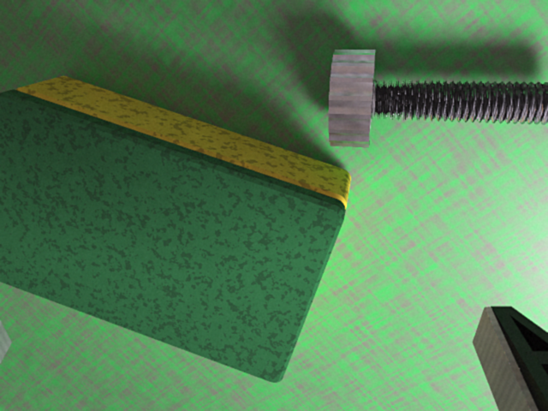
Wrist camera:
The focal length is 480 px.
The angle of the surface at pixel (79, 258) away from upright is 90 degrees.
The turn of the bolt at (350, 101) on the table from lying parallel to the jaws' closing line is 0 degrees.
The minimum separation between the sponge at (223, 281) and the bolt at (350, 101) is 9 mm.
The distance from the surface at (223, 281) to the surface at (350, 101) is 58 mm.
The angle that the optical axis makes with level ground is 63 degrees.
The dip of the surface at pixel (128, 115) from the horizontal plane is 90 degrees.
